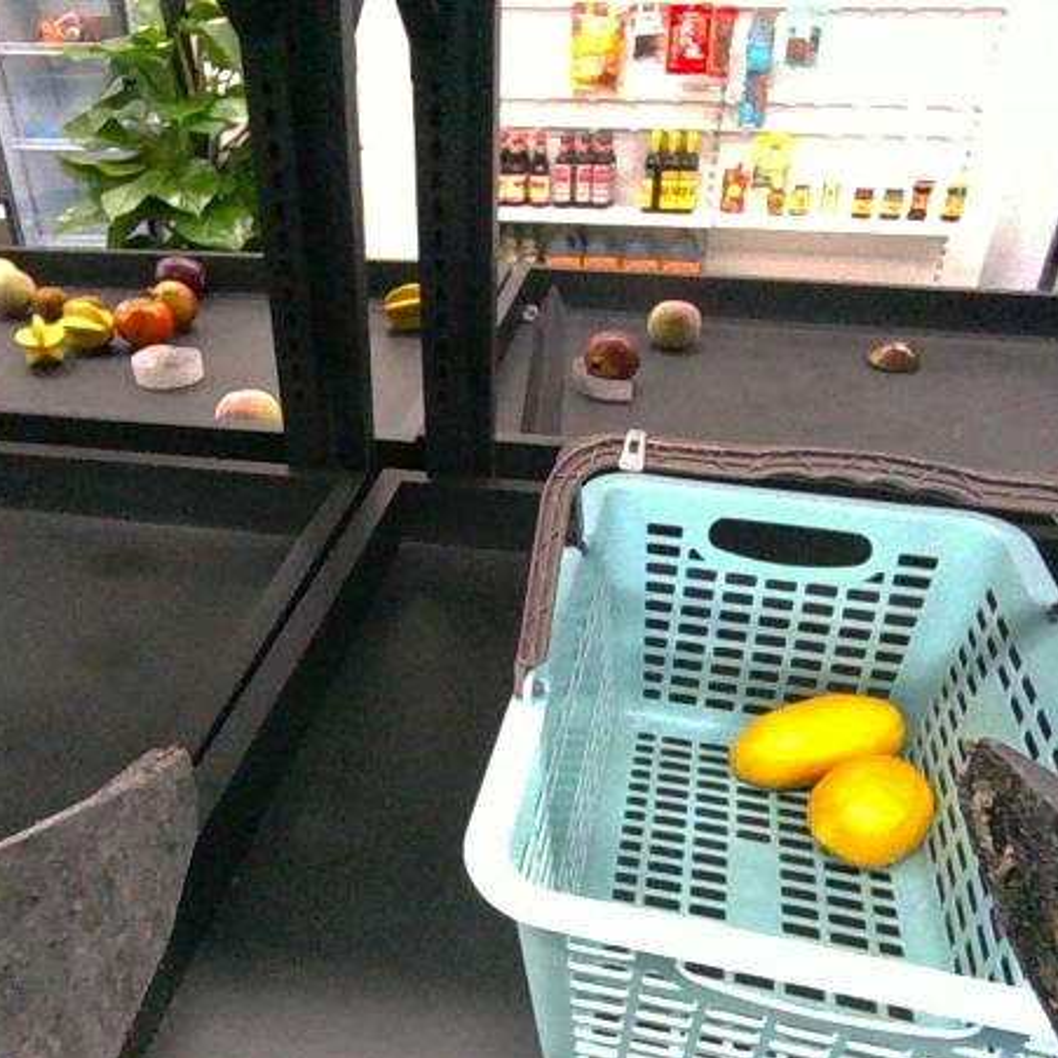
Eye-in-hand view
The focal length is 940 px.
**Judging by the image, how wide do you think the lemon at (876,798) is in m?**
0.075 m

